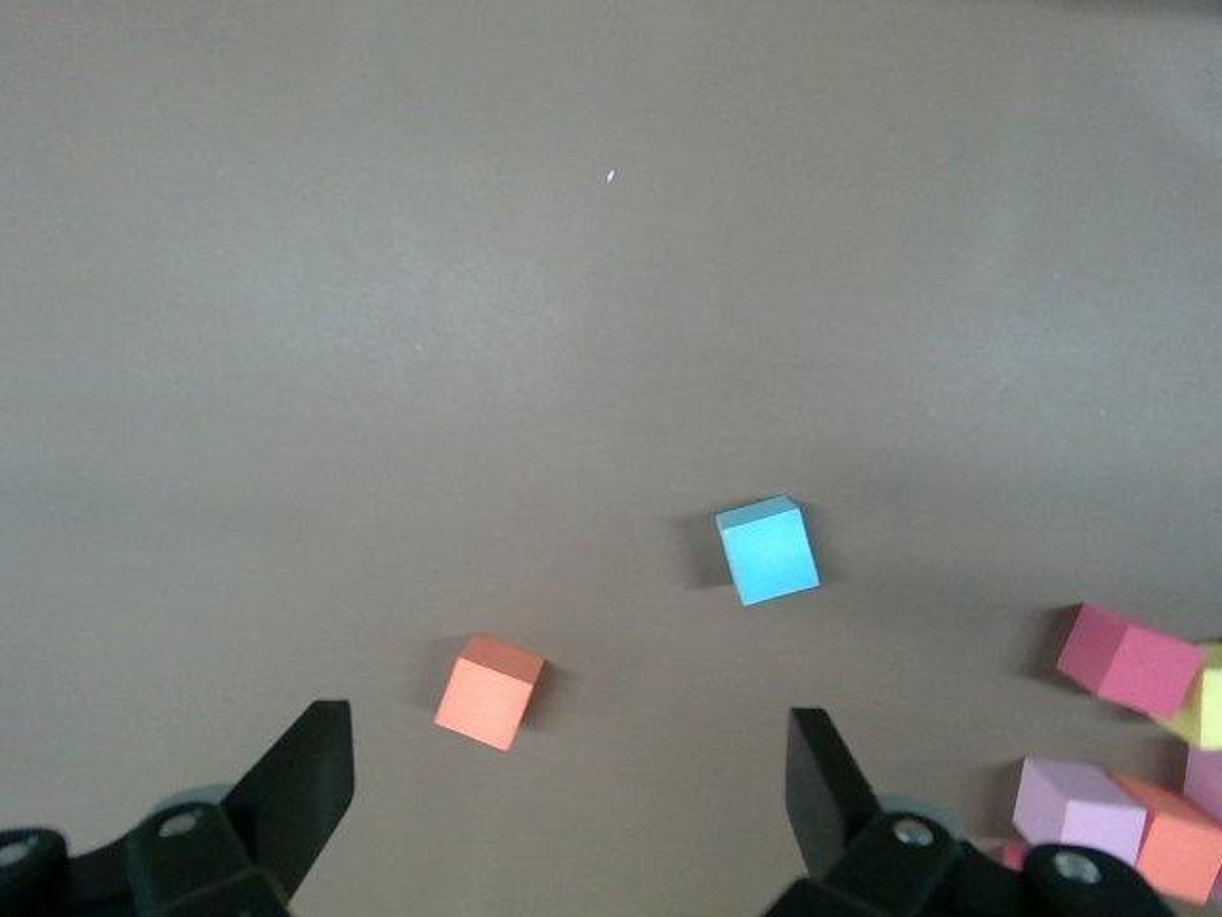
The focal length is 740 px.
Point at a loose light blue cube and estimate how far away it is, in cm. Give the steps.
Location: (768, 551)
Edges: (755, 504), (782, 597)
Apparent span = √((782 - 755)² + (597 - 504)²) = 97 px
True span ≈ 7.4 cm
Distance = focal length · true span / apparent span = 740 · 7.4 / 97 = 56.5 cm
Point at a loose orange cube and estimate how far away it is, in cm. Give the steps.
Location: (489, 690)
Edges: (470, 738), (507, 644)
Apparent span = √((507 - 470)² + (738 - 644)²) = 101 px
True span ≈ 7.9 cm
Distance = focal length · true span / apparent span = 740 · 7.9 / 101 = 57.9 cm
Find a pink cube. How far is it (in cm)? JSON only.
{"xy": [1077, 803], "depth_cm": 56.2}
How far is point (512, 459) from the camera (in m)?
0.614
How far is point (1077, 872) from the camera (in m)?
0.094
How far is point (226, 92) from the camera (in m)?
0.589
